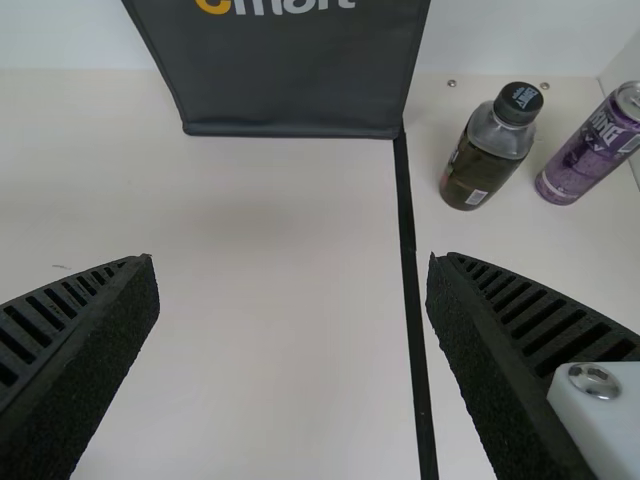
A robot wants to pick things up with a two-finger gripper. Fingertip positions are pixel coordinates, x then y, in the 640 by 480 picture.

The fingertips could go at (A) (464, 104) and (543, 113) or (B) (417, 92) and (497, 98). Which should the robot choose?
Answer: A

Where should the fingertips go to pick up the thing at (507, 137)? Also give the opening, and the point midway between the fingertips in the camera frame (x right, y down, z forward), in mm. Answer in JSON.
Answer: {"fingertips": [[470, 107], [539, 142]], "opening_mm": 73, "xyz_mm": [179, -112, 380]}

